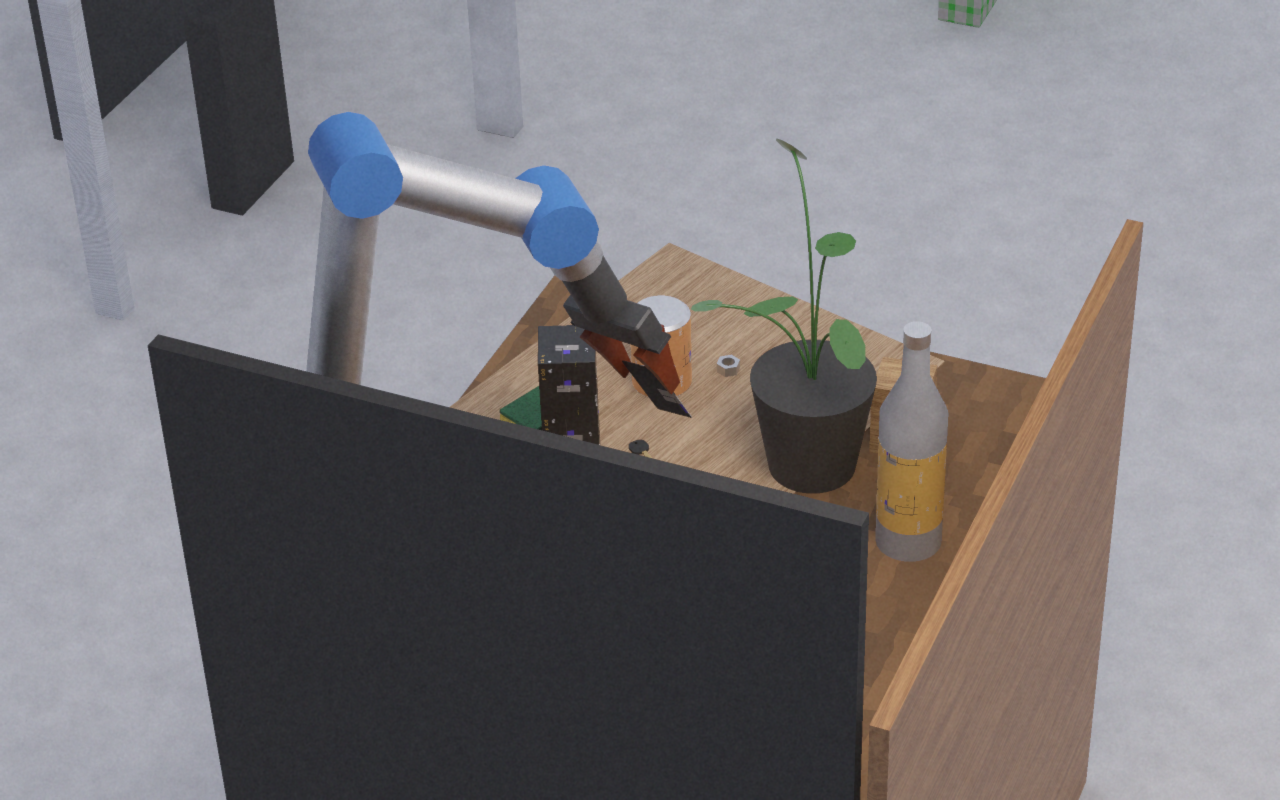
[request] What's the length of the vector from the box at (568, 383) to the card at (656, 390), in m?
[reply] About 0.19 metres.
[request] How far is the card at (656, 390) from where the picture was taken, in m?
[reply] Looks like 2.98 metres.
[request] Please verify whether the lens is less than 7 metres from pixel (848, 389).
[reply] yes
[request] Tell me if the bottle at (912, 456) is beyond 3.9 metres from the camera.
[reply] no
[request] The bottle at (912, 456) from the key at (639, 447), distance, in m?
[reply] About 0.40 metres, straight-line.
